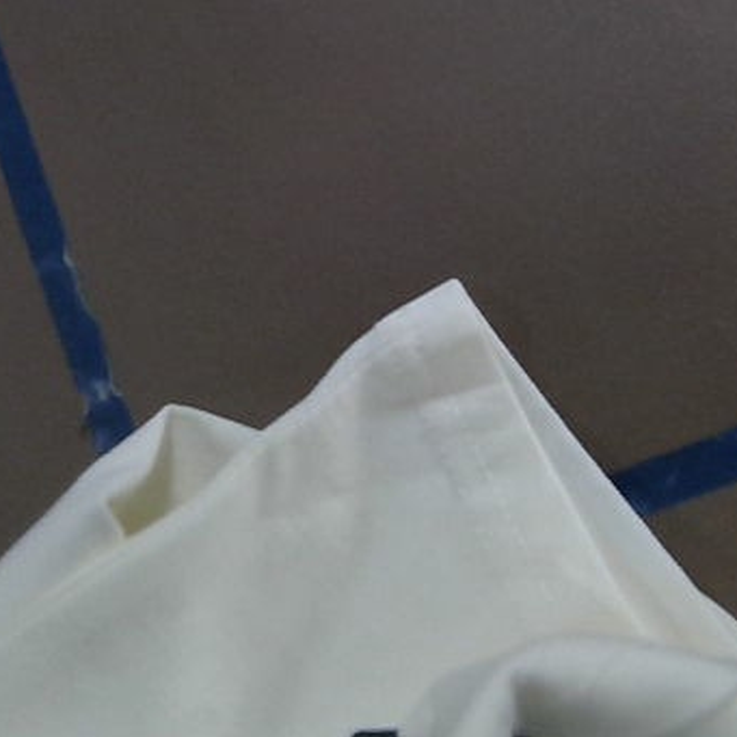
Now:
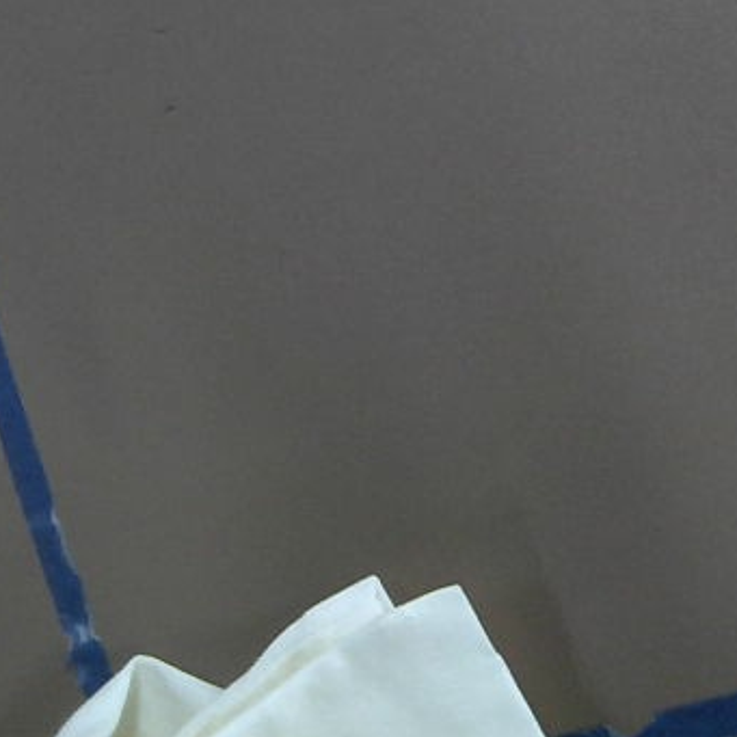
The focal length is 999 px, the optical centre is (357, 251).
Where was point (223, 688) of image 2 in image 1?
[269, 424]
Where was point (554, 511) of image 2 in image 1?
[664, 182]
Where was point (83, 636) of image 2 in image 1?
[101, 393]
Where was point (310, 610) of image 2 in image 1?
[381, 321]
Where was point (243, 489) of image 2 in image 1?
[293, 200]
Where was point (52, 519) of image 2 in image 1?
[65, 260]
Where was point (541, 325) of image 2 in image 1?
out of view
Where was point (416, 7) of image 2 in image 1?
out of view
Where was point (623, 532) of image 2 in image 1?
out of view
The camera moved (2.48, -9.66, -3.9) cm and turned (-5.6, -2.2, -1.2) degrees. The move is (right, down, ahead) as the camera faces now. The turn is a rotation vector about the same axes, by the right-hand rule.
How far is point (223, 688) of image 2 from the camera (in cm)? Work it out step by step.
Same point in image 1: (269, 424)
Lens distortion: small
Corrected for the turn = (269, 424) rotated by (5.6, 2.2, 1.2) degrees = (306, 323)
Shift in y = 323 - 688 = -365 px
Pixels from centre = 323 - 251 = 72 px
Depth = (focal length * move down - pixels from centre * move ahead) / shift = (999 * (-9.66) - 72 * (-3.9)) / (-365) = (-9650.34 - (-280.8)) / (-365) = -9369.54 / (-365) = 25.7 cm
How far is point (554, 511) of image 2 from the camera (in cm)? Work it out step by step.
Same point in image 1: (664, 182)
Lens distortion: small
Corrected for the turn = (664, 182) rotated by (5.6, 2.2, 1.2) degrees = (713, 88)
Shift in y = 88 - 511 = -423 px
Pixels from centre = 88 - 251 = -163 px
Depth = (focal length * move down - pixels from centre * move ahead) / shift = (999 * (-9.66) - (-163) * (-3.9)) / (-423) = (-9650.34 - 635.7) / (-423) = -10286.04 / (-423) = 24.3 cm
